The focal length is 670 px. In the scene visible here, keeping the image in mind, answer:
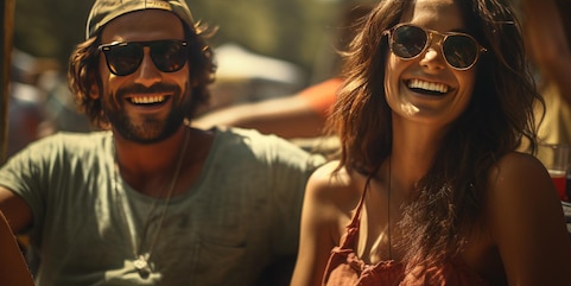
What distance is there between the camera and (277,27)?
31.9m

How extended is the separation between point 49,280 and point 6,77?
856mm

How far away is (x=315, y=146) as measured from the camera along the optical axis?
118 inches

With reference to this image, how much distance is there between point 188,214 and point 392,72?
98cm

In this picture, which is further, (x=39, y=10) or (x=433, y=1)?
(x=39, y=10)

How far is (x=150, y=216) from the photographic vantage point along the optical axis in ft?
8.34

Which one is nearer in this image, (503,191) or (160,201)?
(503,191)

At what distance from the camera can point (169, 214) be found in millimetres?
2540

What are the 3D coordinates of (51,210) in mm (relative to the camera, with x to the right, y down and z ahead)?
(-911, 264, 2632)

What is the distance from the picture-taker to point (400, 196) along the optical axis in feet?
7.00

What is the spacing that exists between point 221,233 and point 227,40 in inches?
931

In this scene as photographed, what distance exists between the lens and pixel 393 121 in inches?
86.2

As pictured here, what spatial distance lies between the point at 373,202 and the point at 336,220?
0.14 meters

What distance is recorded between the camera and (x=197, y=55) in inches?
106

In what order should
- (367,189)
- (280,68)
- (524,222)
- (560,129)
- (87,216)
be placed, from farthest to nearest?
(280,68) → (560,129) → (87,216) → (367,189) → (524,222)

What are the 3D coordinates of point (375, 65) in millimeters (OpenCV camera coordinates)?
(294, -251, 2169)

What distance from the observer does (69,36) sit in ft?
60.0

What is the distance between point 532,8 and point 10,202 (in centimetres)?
232

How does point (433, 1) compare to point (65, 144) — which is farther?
point (65, 144)

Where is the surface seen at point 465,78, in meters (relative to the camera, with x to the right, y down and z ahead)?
(0.53, -0.19, 1.97)

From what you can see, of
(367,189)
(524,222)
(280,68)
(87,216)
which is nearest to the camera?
(524,222)

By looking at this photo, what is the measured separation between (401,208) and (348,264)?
9.6 inches

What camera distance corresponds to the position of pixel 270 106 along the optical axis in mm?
3493
